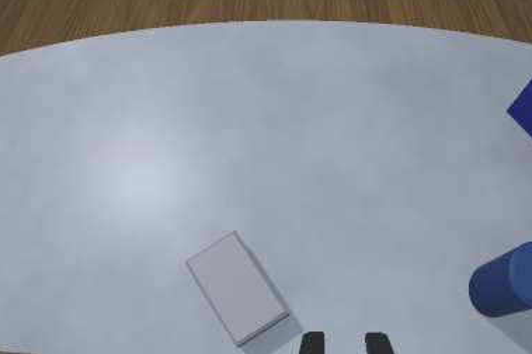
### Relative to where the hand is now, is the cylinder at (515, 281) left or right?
right

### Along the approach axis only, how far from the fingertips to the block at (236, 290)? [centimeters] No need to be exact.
3 cm

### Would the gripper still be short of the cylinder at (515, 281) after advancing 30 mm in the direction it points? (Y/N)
N

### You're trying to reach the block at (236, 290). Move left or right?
left

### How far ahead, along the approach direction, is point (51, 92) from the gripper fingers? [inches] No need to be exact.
4 in

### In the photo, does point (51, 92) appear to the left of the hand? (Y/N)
Y

